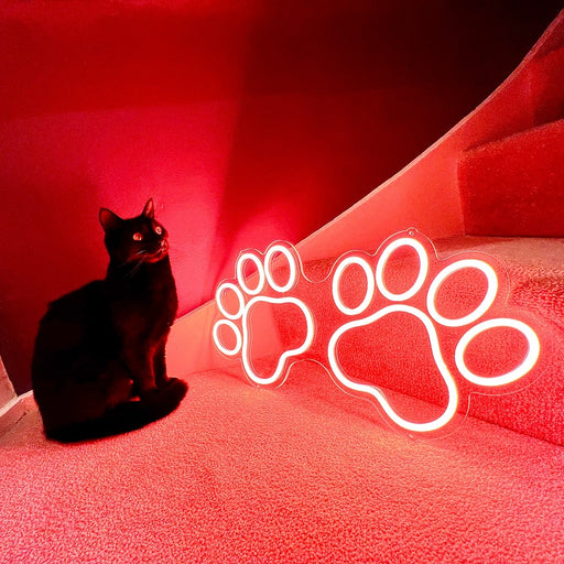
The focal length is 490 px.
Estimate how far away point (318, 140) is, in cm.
103.1
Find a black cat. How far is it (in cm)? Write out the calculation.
Pixel: (111, 340)
Endpoints: (78, 440), (151, 199)
Span in the image = √((151 − 78)² + (440 − 199)²) = 252 px
Real span ≈ 41.2 cm
Depth = focal length × real span ÷ span in the image = 490 × 41.2 ÷ 252 = 80.1 cm
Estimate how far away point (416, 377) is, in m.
0.75
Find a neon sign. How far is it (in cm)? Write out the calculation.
Pixel: (367, 317)
Endpoints: (217, 300), (537, 335)
Span in the image = √((537 − 217)² + (335 − 300)²) = 322 px
Real span ≈ 46.7 cm
Depth = focal length × real span ÷ span in the image = 490 × 46.7 ÷ 322 = 71.1 cm
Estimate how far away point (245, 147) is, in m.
0.99
